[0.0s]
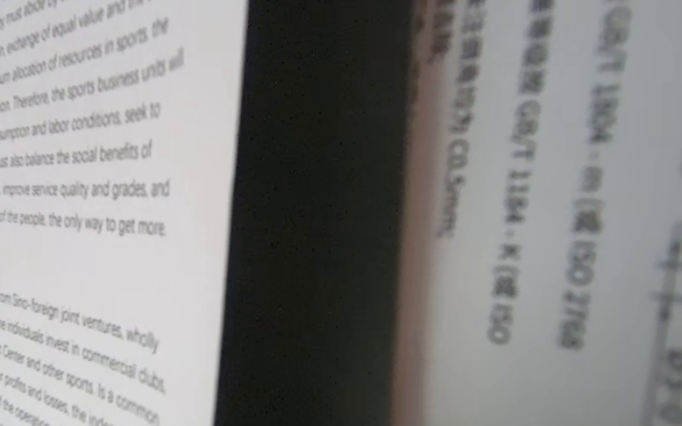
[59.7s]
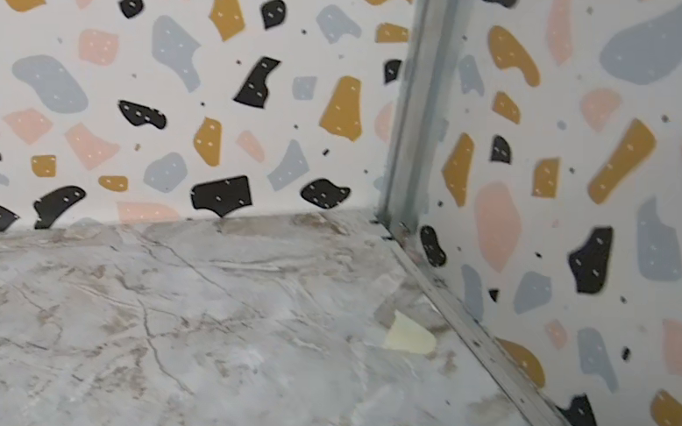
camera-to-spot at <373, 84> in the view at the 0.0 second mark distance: 0.084m
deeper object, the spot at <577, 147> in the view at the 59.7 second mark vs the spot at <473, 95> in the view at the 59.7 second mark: the spot at <473, 95> in the view at the 59.7 second mark
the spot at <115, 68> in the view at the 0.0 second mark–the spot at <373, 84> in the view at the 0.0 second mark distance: 0.055m
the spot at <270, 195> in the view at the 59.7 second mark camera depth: 0.544m
